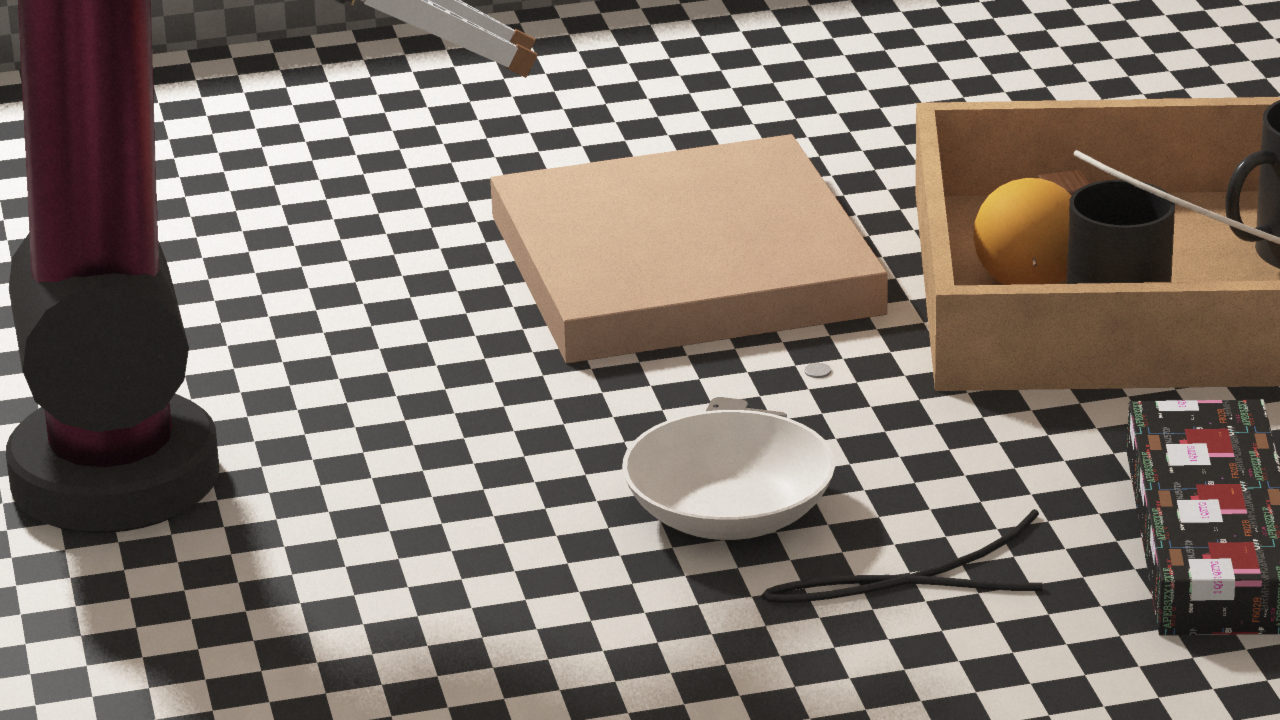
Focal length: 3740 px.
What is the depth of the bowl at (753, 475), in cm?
242.7
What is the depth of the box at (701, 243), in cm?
271.3
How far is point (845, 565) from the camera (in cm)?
237.4
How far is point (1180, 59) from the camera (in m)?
3.017
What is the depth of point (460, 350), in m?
2.631
